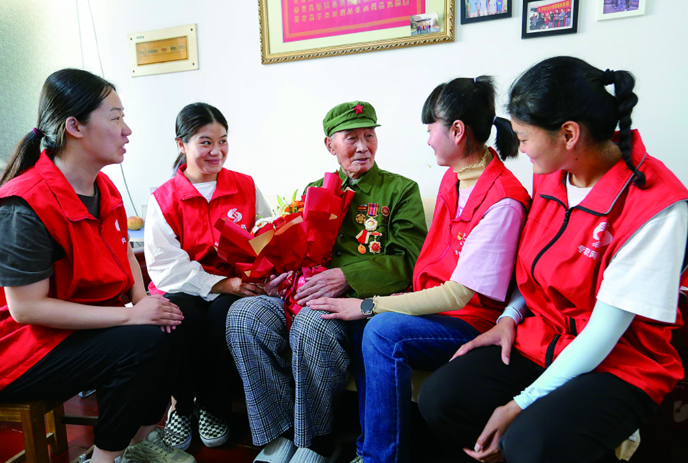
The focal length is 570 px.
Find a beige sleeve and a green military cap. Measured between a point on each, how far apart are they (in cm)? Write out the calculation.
Beige sleeve: pixel (427, 300), depth ≈ 159.3 cm
Green military cap: pixel (350, 117), depth ≈ 196.4 cm
Difference in the image plane ≈ 62.1 cm
Depth difference = 196.4 − 159.3 = 37.1 cm
Straight-line distance = √(difference in the image plane² + depth difference²) = √(62.1² + 37.1²) = 72.3 cm
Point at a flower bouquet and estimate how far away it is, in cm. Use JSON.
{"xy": [287, 239], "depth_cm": 176.9}
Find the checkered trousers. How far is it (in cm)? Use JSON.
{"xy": [286, 368], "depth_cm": 182.4}
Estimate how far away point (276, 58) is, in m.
2.679
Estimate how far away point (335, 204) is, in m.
1.866
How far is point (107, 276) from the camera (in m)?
1.662
